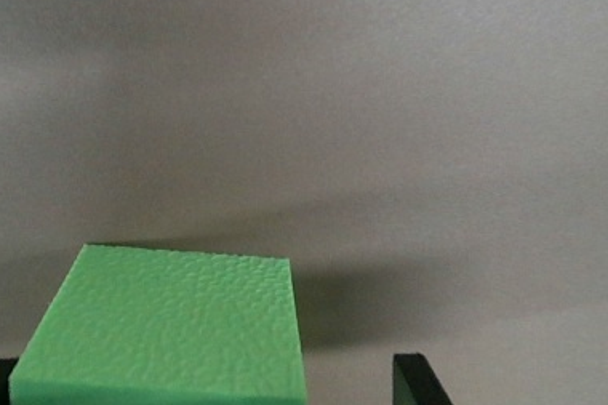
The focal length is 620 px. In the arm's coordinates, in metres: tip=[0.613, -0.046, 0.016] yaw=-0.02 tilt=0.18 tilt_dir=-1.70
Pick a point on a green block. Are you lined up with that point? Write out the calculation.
Green block: pixel (159, 391)
Spot straight below the gripper: (212, 364)
Offset right in the picture ≈ -0.007 m
Offset up in the picture ≈ 0.021 m, ignoring height (the point only appears below the landing spot because of the viewpoint)
Picture right, in the arm's axes = (cos(yaw), sin(yaw)) = (cos(-0.02), sin(-0.02)) = (1.000, -0.020)
Picture up, in the arm's axes = (-sin(yaw), cos(yaw)) = (0.020, 1.000)
Move = offset right × picture right + offset up × picture up = -0.007 × (1.000, -0.020) + 0.021 × (0.020, 1.000) = (-0.007, 0.021) m
Goal = tip + move = (0.613, -0.046) + (-0.007, 0.021) = (0.606, -0.025) m
Length of the move = √((-0.007)² + 0.021²) = 0.022 m
Lined up (within 0.02 m)? 0.022 ≥ 0.02, so no
